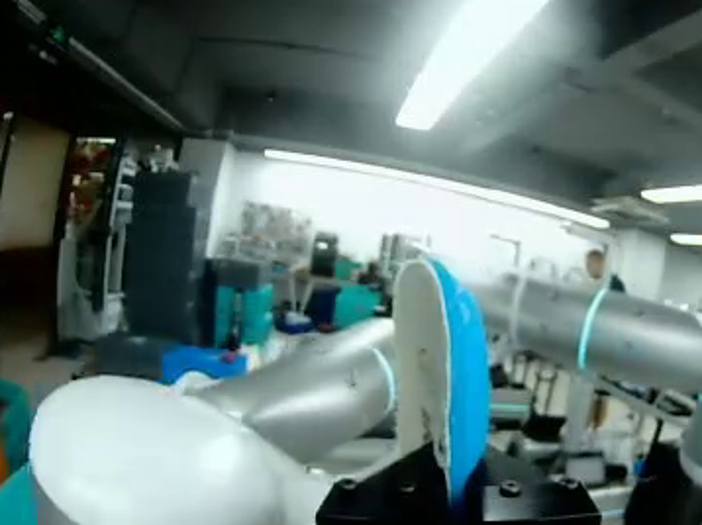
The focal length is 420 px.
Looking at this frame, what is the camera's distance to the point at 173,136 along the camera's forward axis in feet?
16.006

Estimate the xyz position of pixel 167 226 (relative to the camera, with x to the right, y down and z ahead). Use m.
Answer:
(-0.798, -0.164, 1.661)

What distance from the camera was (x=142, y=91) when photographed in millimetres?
3731

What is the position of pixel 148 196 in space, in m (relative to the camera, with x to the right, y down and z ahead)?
(-0.905, -0.294, 1.654)

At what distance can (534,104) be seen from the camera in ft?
9.386

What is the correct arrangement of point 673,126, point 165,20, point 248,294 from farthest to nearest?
point 165,20 → point 673,126 → point 248,294

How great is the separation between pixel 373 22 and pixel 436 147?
216.8cm

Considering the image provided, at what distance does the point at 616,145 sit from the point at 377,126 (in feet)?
8.958

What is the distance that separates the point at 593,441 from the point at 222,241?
178.08 inches

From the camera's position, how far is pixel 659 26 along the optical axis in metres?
1.446

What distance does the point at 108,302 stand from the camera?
10.610 feet

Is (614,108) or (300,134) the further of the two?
(300,134)

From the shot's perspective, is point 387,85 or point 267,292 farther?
point 387,85

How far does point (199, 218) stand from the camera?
67.35 inches

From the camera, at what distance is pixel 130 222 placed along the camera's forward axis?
1.653 metres

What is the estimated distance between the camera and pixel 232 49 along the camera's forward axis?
371.0 cm

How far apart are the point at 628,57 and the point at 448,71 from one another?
3.615 feet
